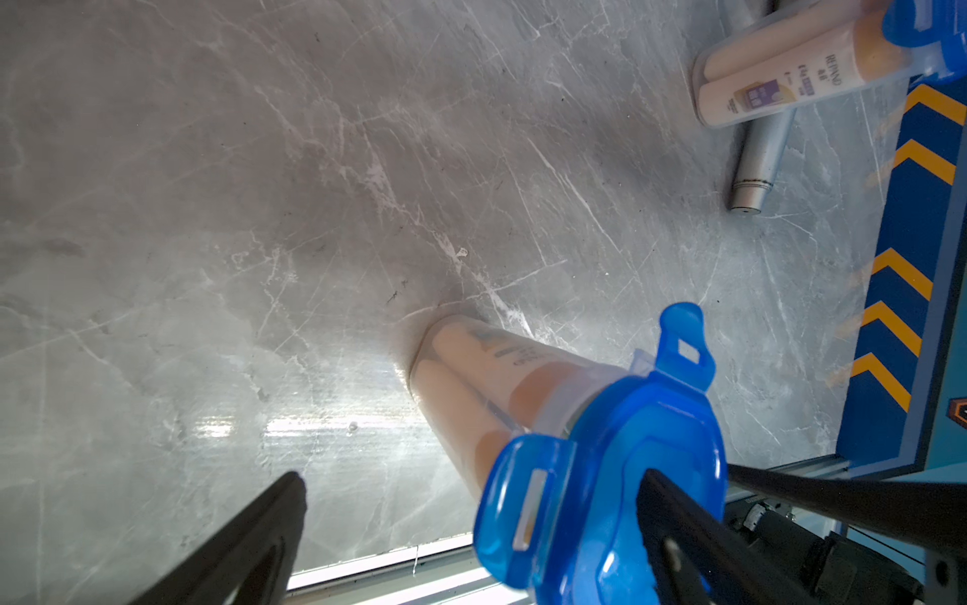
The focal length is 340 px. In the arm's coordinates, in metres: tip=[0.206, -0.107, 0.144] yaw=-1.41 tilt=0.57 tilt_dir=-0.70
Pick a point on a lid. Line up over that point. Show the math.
Lid: pixel (569, 551)
Going straight down, the gripper lands at: (473, 489)
Gap right in the picture ~ 0.018 m
Gap up in the picture ~ -0.009 m
Picture right, in the arm's axes = (cos(yaw), sin(yaw)) = (cos(-1.41), sin(-1.41)) = (0.160, -0.987)
Picture up, in the arm's axes = (-sin(yaw), cos(yaw)) = (0.987, 0.160)
Move = gap right * picture right + gap up * picture up = 0.018 * (0.160, -0.987) + (-0.009) * (0.987, 0.160) = (-0.006, -0.019) m
Target = tip + move = (0.206, -0.107) + (-0.006, -0.019) = (0.200, -0.126) m
Distance to move = sqrt((-0.006)**2 + (-0.019)**2) = 0.01992 m
Already lined up (within 0.02 m)? 0.01992 < 0.02, so yes
